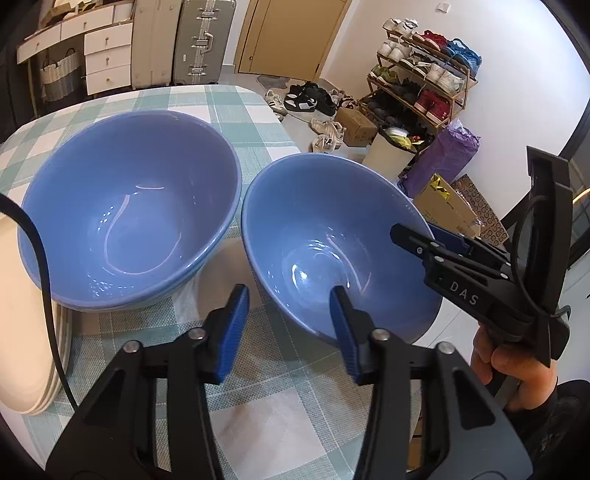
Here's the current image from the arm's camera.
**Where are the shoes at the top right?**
They are on the shelves of a rack against the white wall.

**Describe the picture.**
A gripper with blue-tipped fingers is in front of two blue bowls by a checked tablecloth, with another gripper at the right and a shoe rack in the background.

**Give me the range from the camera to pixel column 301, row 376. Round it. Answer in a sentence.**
The depth is 16 centimetres.

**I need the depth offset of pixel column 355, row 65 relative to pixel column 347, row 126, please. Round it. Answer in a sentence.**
I'd say 44 centimetres.

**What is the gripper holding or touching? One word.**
Bowl

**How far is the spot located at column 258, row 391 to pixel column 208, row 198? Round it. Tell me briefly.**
roughly 16 centimetres

